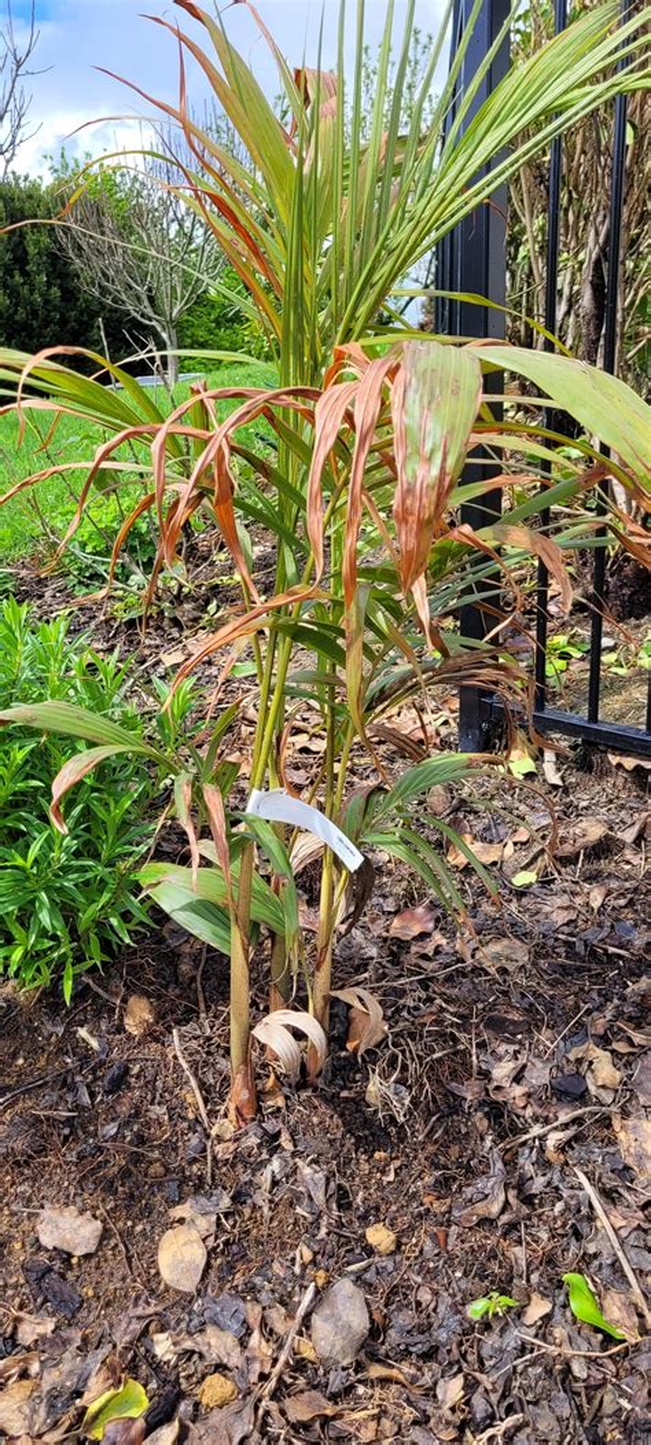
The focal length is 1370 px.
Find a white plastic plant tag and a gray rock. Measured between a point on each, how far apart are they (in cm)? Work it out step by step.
White plastic plant tag: pixel (306, 822), depth ≈ 104.6 cm
Gray rock: pixel (339, 1324), depth ≈ 110.2 cm
Offset in the image plane ≈ 41.0 cm
Depth offset = 110.2 − 104.6 = 5.6 cm
Straight-line distance = √(offset in the image plane² + depth offset²) = √(41.0² + 5.6²) = 41.4 cm
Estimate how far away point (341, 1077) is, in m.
1.274
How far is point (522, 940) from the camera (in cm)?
147.0
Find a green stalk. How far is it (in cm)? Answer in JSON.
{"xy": [239, 999], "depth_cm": 116.7}
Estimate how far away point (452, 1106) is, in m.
1.267
